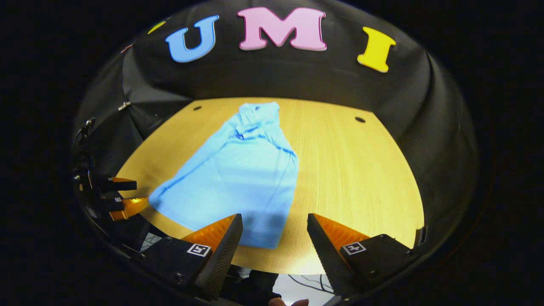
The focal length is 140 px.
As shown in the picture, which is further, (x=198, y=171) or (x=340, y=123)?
(x=340, y=123)

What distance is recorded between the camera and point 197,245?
6.4cm

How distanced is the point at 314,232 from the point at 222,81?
2.500 feet

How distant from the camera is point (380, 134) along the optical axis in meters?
0.431

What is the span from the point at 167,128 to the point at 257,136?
1.564ft

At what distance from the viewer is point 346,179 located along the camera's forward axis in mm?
288

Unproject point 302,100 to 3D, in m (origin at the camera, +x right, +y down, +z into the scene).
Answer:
(0.157, -0.334, 0.641)

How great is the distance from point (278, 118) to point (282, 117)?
1.8cm

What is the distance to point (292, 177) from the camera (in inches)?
11.69

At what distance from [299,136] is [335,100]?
0.399m

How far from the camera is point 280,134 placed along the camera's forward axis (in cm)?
40.9

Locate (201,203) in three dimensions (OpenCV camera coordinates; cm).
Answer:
(-15.2, 11.3, 24.4)

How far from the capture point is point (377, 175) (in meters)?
0.288

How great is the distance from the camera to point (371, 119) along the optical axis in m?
0.531

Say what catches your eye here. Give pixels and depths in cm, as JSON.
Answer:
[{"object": "blue shirt", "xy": [242, 178], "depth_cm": 29.5}]

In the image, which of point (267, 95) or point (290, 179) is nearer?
point (290, 179)

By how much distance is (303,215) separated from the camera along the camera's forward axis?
0.231m

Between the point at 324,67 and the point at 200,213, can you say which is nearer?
the point at 200,213
